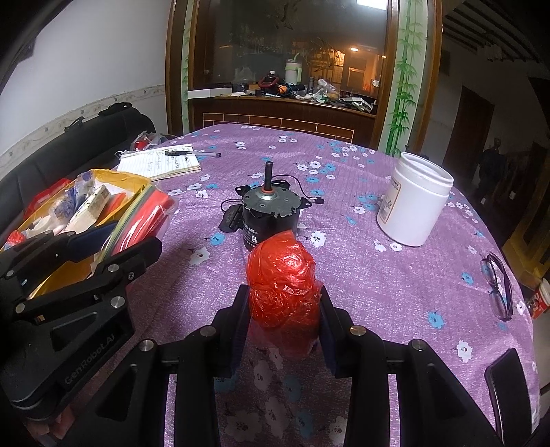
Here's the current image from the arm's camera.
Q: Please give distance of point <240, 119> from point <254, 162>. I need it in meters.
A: Best guess: 0.920m.
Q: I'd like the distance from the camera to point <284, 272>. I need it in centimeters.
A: It's 10.3cm away.
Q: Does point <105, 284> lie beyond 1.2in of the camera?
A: yes
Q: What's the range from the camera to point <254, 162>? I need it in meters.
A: Somewhere near 0.404m.
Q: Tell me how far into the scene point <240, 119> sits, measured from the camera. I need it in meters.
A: Depth: 1.116m.
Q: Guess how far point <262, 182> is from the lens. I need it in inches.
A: Roughly 13.2in from the viewpoint.
